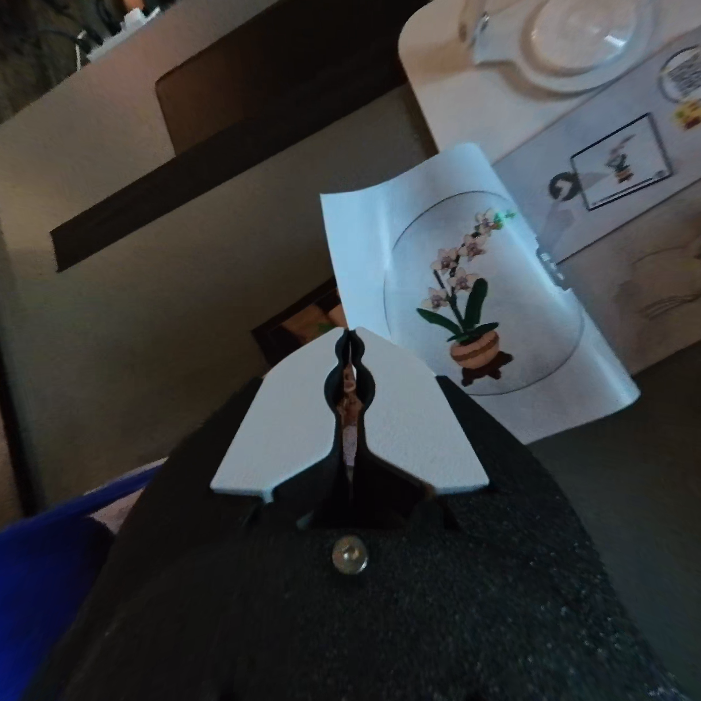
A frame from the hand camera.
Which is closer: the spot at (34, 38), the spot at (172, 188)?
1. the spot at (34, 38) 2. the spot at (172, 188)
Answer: 2. the spot at (172, 188)
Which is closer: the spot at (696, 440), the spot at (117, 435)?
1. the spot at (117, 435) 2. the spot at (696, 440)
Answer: 2. the spot at (696, 440)
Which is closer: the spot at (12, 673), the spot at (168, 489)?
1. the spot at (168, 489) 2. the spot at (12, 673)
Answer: 1. the spot at (168, 489)
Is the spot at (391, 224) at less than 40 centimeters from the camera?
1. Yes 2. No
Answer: 1. Yes
